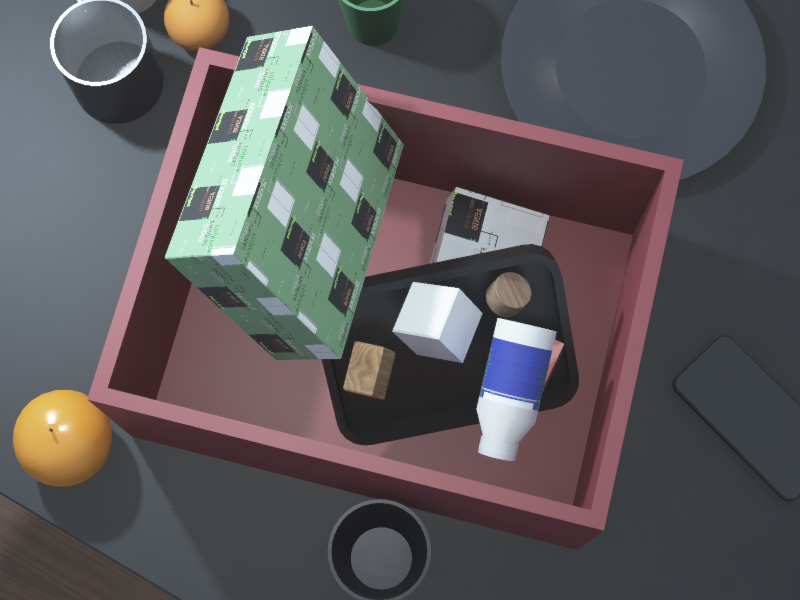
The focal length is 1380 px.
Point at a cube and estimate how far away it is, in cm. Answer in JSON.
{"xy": [437, 321], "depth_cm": 106.8}
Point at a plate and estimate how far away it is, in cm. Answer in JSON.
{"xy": [638, 73], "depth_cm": 129.1}
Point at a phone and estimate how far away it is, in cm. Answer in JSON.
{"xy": [746, 412], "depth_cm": 120.2}
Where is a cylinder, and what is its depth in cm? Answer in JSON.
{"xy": [508, 294], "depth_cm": 110.1}
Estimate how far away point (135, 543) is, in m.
1.186
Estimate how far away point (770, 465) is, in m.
1.190
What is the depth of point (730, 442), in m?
1.196
